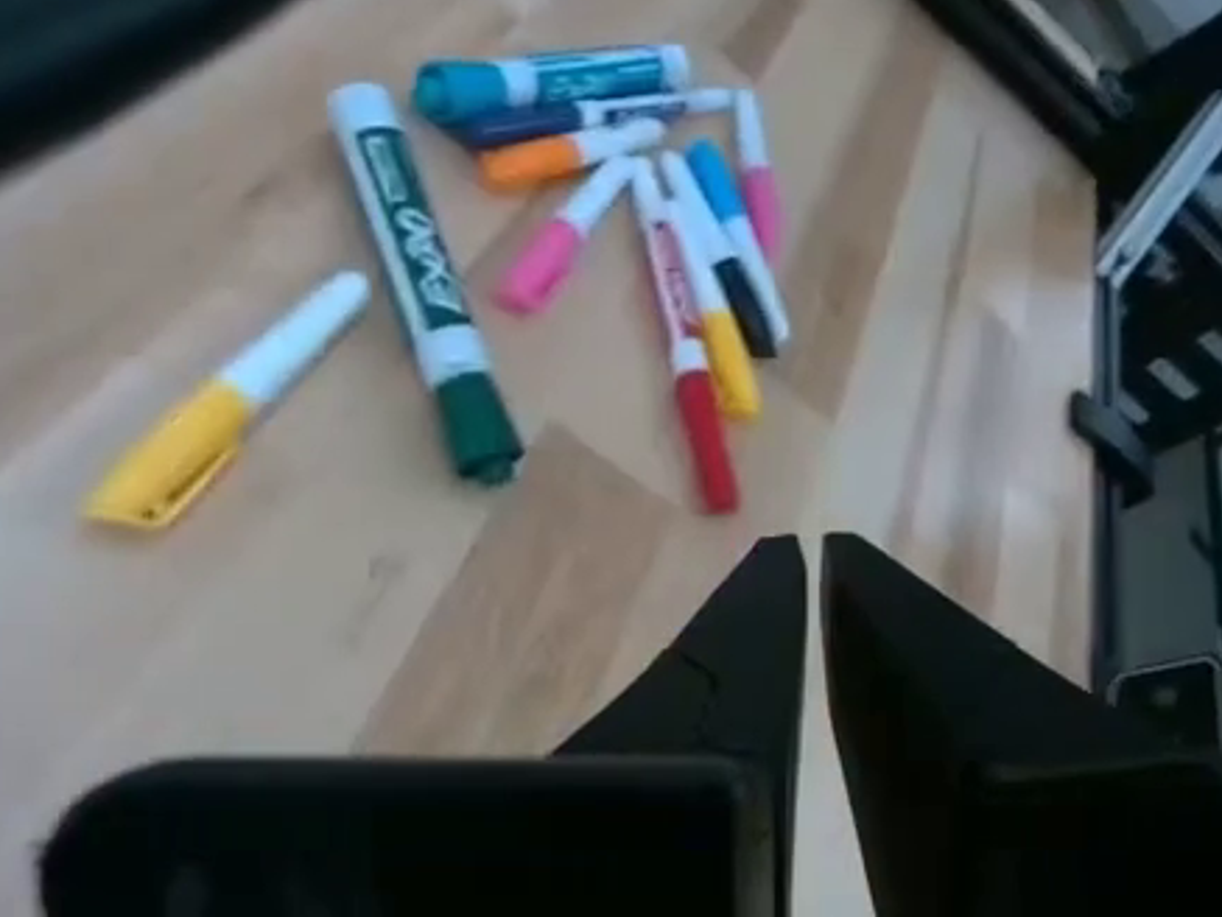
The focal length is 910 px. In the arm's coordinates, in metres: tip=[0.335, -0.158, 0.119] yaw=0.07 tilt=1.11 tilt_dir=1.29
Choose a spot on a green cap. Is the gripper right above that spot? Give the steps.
Green cap: at (485, 443)
Going straight down, the gripper lands at: (443, 813)
Offset right in the picture ≈ -0.012 m, ignoring height (the point only appears right of the landing spot because of the viewpoint)
Offset up in the picture ≈ 0.083 m
Picture right, in the arm's axes = (cos(yaw), sin(yaw)) = (cos(0.07), sin(0.07)) = (0.998, 0.070)
Picture up, in the arm's axes = (-sin(yaw), cos(yaw)) = (-0.070, 0.998)
Move = offset right × picture right + offset up × picture up = -0.012 × (0.998, 0.070) + 0.083 × (-0.070, 0.998) = (-0.018, 0.082) m
New position = tip + move = (0.335, -0.158) + (-0.018, 0.082) = (0.317, -0.076) m
Distance to move = √((-0.018)² + 0.082²) = 0.084 m
Lined up (within 0.02 m)? 0.084 ≥ 0.02, so no
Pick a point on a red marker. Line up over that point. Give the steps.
Red marker: at (703, 423)
Going straight down, the gripper lands at: (443, 813)
Offset right in the picture ≈ 0.055 m
Offset up in the picture ≈ 0.120 m
Picture right, in the arm's axes = (cos(yaw), sin(yaw)) = (cos(0.07), sin(0.07)) = (0.998, 0.070)
Picture up, in the arm's axes = (-sin(yaw), cos(yaw)) = (-0.070, 0.998)
Move = offset right × picture right + offset up × picture up = 0.055 × (0.998, 0.070) + 0.120 × (-0.070, 0.998) = (0.046, 0.124) m
New position = tip + move = (0.335, -0.158) + (0.046, 0.124) = (0.381, -0.034) m
Distance to move = √(0.046² + 0.124²) = 0.132 m
Lined up before moving (within 0.02 m)? 0.132 ≥ 0.02, so no
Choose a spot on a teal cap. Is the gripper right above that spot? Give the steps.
Teal cap: at (459, 90)
Going straight down, the gripper lands at: (443, 813)
Offset right in the picture ≈ -0.044 m
Offset up in the picture ≈ 0.200 m
Picture right, in the arm's axes = (cos(yaw), sin(yaw)) = (cos(0.07), sin(0.07)) = (0.998, 0.070)
Picture up, in the arm's axes = (-sin(yaw), cos(yaw)) = (-0.070, 0.998)
Move = offset right × picture right + offset up × picture up = -0.044 × (0.998, 0.070) + 0.200 × (-0.070, 0.998) = (-0.058, 0.197) m
New position = tip + move = (0.335, -0.158) + (-0.058, 0.197) = (0.277, 0.039) m
Distance to move = √((-0.058)² + 0.197²) = 0.205 m
Lined up (within 0.02 m)? 0.205 ≥ 0.02, so no
